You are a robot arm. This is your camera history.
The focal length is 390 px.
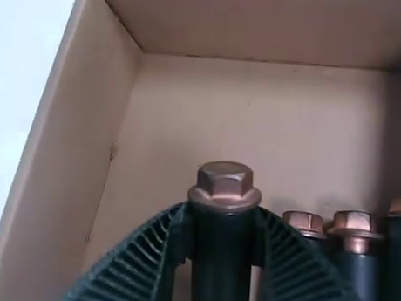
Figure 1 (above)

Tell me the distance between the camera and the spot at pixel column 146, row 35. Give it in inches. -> Maybe 7.6in.
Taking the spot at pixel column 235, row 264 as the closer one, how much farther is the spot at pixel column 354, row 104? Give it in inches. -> Around 2.1in, I think.
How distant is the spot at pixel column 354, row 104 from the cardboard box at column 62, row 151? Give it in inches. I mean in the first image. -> Around 5.0in.
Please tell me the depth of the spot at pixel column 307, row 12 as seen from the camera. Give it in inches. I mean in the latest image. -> That's 6.0in.
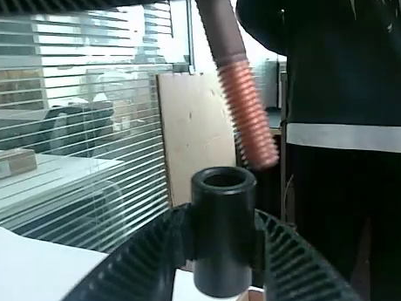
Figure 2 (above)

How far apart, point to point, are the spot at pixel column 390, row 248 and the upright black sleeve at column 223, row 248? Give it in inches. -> My estimate is 32.7in.
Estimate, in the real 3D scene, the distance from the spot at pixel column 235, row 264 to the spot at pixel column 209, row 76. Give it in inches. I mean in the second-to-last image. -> I'd say 4.2in.
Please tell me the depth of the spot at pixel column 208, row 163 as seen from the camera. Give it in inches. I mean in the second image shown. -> I'd say 52.2in.
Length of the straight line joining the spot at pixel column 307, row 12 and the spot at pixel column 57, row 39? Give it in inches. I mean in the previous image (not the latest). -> About 5.9in apart.
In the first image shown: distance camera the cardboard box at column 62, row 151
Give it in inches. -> It's roughly 6.3in from the lens.
